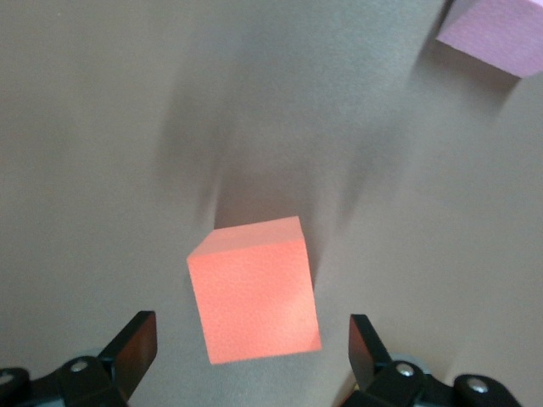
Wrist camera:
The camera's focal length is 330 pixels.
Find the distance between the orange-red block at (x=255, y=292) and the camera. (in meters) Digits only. 0.166
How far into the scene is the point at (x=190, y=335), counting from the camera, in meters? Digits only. 0.237
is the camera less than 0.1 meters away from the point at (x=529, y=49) No.
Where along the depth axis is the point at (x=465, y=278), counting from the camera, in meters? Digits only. 0.222
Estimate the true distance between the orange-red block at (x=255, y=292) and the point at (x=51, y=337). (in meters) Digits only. 0.182
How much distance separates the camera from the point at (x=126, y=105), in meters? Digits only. 0.216
